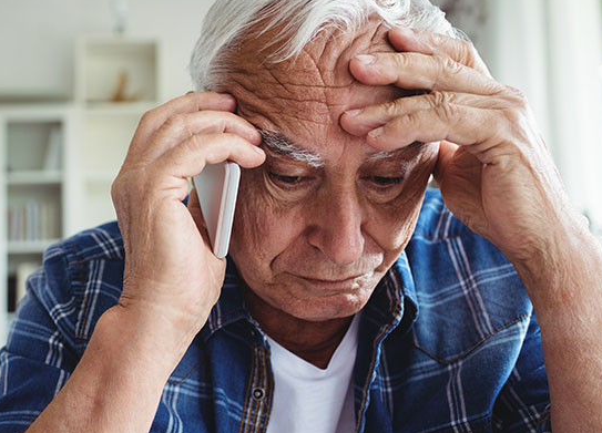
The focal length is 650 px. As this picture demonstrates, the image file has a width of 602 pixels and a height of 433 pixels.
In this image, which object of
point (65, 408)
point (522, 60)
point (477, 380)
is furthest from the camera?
point (522, 60)

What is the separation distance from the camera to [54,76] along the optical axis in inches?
181

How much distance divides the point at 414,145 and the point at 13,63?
4.37 meters

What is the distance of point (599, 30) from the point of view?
9.59 ft

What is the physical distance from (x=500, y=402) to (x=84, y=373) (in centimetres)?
65

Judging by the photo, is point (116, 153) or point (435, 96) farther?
point (116, 153)

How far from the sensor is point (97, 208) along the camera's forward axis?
176 inches

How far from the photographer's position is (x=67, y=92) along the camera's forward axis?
4.50m

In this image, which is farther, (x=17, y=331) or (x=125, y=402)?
(x=17, y=331)

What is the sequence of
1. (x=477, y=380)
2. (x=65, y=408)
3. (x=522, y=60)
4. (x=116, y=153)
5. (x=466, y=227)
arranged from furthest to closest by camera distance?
(x=116, y=153) > (x=522, y=60) > (x=466, y=227) > (x=477, y=380) > (x=65, y=408)

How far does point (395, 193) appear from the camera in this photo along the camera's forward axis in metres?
0.95

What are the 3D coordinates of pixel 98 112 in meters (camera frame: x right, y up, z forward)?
(-1.33, 0.68, 4.27)

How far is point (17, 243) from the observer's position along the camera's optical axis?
420 centimetres

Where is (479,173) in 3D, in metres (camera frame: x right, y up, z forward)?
(0.29, 0.07, 1.04)

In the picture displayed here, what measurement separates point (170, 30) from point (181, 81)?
1.29ft

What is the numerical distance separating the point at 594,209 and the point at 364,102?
2.30 meters

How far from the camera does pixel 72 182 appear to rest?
13.8ft

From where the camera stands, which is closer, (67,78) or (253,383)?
(253,383)

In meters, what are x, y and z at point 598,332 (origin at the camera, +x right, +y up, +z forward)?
(0.40, -0.16, 0.86)

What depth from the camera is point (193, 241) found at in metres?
0.92

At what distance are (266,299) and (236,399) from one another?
0.55ft

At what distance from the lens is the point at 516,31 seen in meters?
3.01

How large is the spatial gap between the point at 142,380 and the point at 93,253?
356mm
